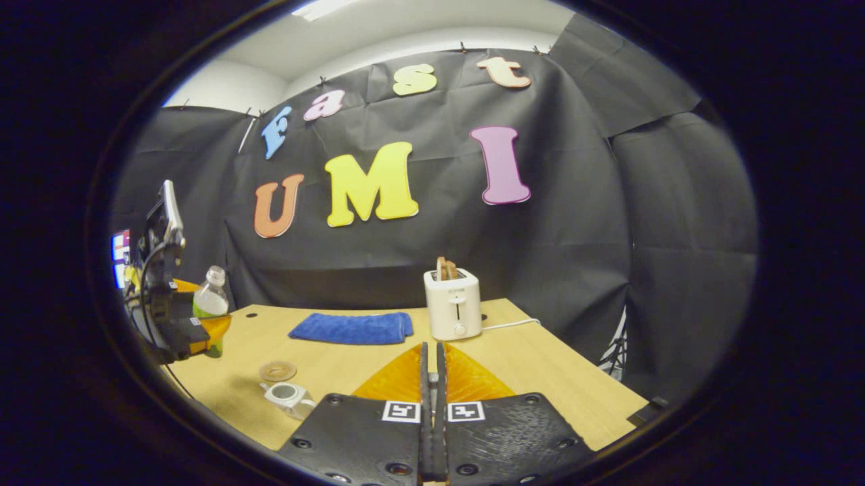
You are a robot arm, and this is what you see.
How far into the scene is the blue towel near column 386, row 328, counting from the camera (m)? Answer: 0.598 meters
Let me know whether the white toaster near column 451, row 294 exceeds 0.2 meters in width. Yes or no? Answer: No
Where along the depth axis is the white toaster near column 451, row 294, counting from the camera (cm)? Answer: 48.5 centimeters
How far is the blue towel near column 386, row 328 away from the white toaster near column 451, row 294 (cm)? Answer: 24.3 centimeters
